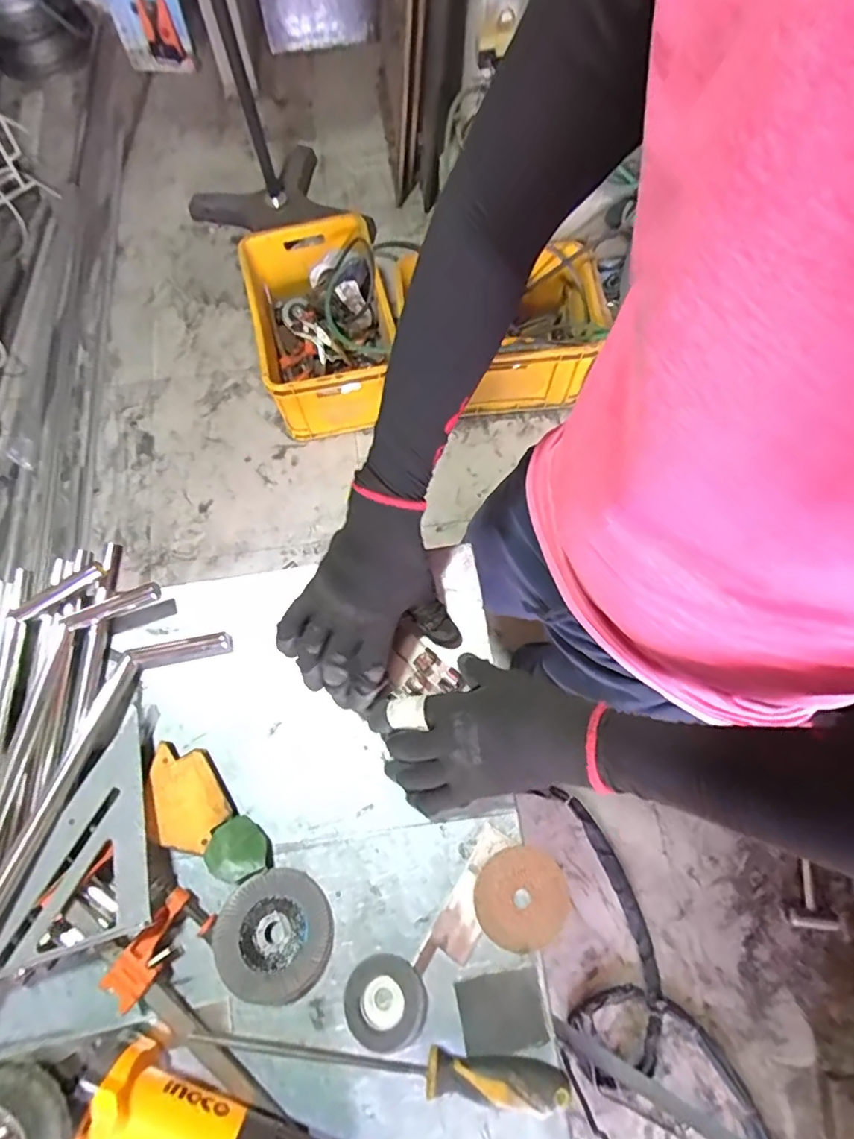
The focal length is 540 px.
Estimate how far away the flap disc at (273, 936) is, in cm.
46.6
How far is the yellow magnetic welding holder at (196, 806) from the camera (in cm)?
49.8
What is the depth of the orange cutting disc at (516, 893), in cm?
48.5
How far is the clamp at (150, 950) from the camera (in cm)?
45.8
